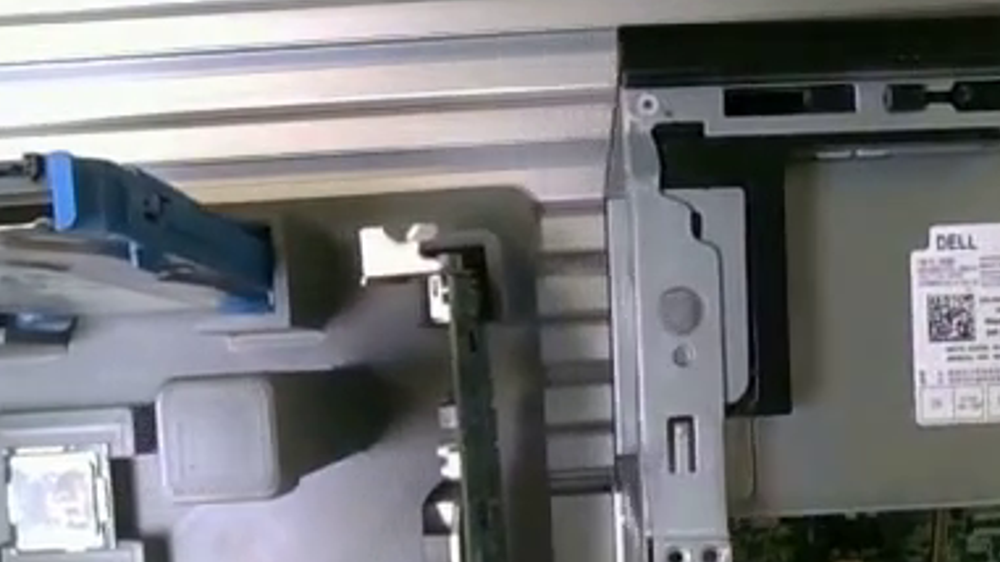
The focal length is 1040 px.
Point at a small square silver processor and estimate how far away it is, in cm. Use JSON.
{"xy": [59, 481], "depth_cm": 35.8}
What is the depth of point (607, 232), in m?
0.361
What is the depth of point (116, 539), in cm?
36.4
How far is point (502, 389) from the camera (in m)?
0.373
